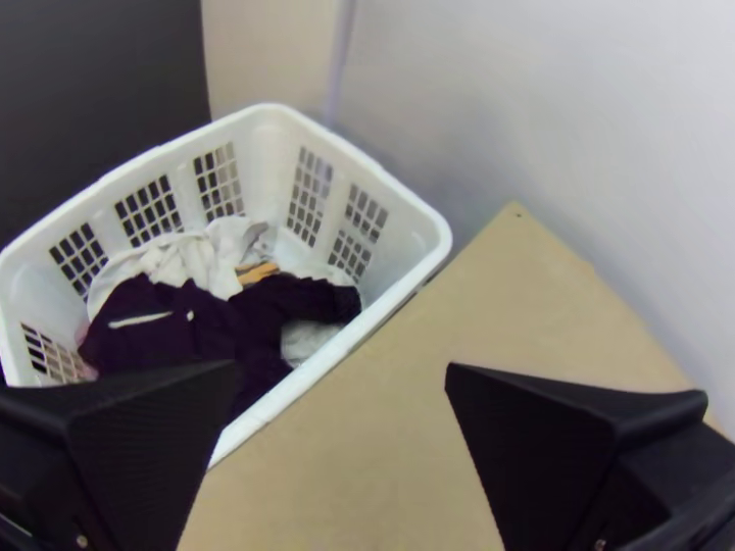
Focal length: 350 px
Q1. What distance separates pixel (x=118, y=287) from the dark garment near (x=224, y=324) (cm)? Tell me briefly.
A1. Best guess: 19.4cm.

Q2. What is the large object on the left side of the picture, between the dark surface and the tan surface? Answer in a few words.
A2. A white plastic basket

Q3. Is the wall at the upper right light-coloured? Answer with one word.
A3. Yes

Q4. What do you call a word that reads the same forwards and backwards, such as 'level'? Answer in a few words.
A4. A palindrome

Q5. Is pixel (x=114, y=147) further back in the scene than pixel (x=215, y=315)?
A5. yes

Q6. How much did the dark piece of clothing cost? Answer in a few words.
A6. Can't tell from the photo

